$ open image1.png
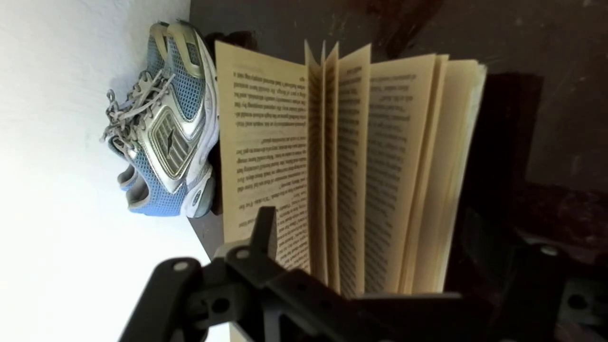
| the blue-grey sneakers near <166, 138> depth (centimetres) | 45 |
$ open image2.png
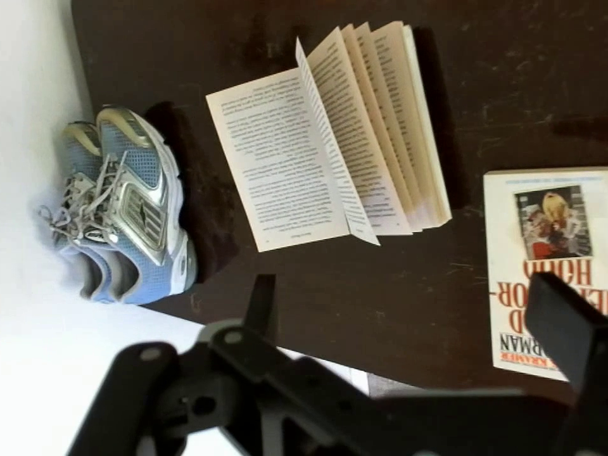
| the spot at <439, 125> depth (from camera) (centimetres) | 41 |
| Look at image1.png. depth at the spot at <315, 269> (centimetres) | 23 |
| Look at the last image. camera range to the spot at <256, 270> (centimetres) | 62 |
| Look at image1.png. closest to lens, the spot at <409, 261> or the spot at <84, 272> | spot at <409, 261> |
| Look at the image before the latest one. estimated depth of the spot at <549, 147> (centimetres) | 16 |
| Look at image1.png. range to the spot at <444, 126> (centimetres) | 15 |
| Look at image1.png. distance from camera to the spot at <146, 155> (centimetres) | 44 |
